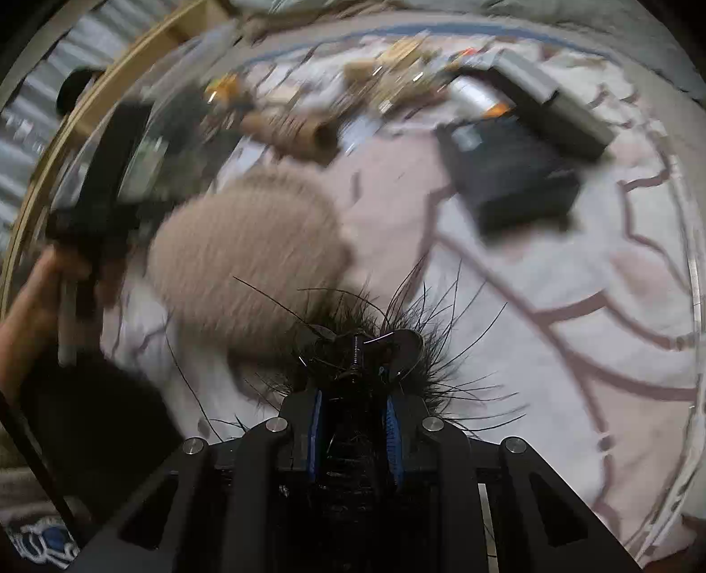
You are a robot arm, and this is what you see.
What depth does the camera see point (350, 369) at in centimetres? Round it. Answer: Point (350, 369) sits about 11 cm away.
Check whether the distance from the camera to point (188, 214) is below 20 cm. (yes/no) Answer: yes
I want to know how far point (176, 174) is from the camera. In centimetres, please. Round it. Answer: 33 cm.
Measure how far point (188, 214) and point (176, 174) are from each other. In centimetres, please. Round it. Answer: 27 cm or so.
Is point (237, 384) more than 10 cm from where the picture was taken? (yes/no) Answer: yes
